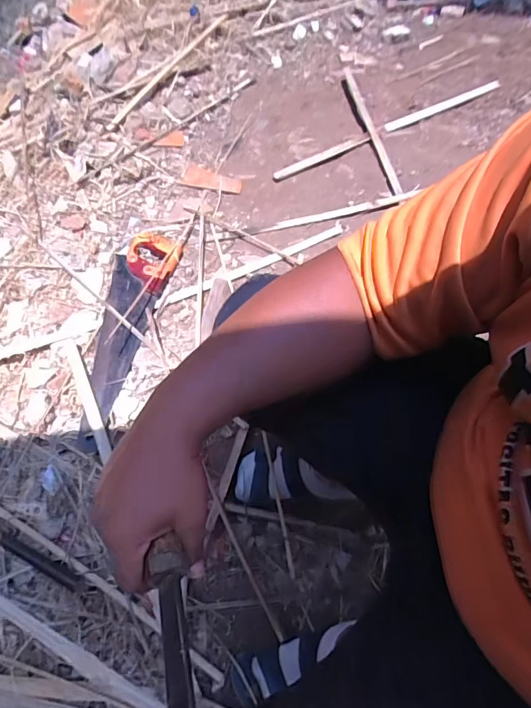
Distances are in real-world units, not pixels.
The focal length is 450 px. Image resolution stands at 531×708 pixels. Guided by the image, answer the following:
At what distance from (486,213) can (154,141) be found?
1.097 m

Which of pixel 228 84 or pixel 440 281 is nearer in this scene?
pixel 440 281

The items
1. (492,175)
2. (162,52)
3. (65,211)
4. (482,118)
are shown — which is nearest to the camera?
(492,175)

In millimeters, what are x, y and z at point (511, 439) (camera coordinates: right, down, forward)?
(182, 63, 331)

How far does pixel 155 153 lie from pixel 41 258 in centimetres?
41.7

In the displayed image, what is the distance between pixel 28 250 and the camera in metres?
1.009

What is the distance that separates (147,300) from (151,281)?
45mm

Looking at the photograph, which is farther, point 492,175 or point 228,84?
point 228,84

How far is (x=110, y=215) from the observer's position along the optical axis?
3.570 feet

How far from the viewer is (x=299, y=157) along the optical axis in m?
1.155

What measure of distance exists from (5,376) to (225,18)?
1.287 meters

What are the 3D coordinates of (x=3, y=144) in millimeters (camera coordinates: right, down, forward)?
(-673, -538, 1146)

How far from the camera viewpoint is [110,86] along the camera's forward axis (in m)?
1.247

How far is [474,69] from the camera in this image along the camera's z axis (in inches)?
51.85

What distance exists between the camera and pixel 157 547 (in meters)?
0.337

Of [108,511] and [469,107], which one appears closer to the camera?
[108,511]

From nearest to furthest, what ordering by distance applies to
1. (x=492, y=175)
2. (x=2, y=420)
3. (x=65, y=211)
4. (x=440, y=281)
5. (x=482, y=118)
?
(x=492, y=175)
(x=440, y=281)
(x=2, y=420)
(x=65, y=211)
(x=482, y=118)

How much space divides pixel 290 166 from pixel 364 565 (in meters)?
0.927

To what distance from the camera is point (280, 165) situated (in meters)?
1.149

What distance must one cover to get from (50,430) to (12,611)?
0.298 metres

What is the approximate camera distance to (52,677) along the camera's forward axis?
665 millimetres

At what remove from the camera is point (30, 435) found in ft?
2.744

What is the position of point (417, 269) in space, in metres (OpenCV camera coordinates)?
(0.115, -0.064, 0.337)
